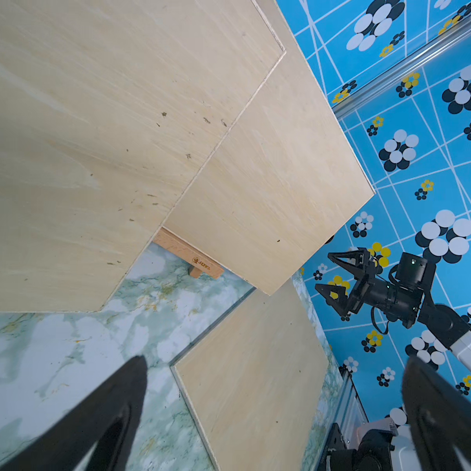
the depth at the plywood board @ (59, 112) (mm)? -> ~156 millimeters.
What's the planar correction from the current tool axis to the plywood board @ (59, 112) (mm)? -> 125 millimeters to the left, then 72 millimeters up.
